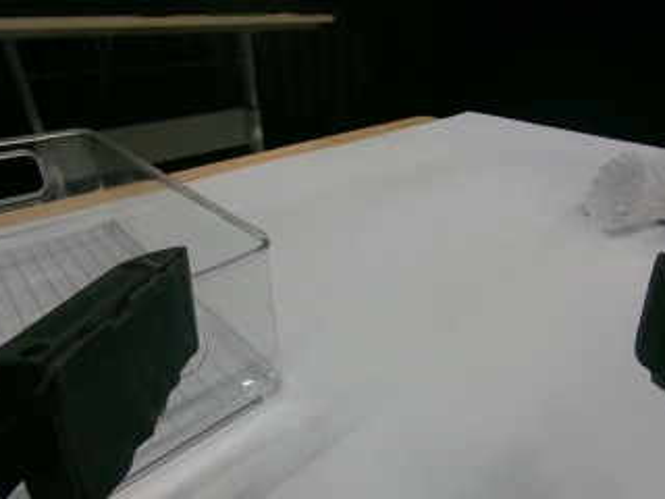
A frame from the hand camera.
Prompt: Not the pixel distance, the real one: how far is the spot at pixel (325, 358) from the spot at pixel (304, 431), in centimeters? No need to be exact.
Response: approx. 5 centimeters

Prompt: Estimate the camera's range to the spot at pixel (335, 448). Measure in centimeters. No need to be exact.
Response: approx. 19 centimeters

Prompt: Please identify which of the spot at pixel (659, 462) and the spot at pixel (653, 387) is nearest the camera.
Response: the spot at pixel (659, 462)

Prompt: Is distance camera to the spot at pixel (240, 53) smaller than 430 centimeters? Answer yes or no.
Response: yes

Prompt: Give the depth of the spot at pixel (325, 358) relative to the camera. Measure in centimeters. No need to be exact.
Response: approx. 24 centimeters

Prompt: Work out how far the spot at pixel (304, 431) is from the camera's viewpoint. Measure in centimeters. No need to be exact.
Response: approx. 20 centimeters

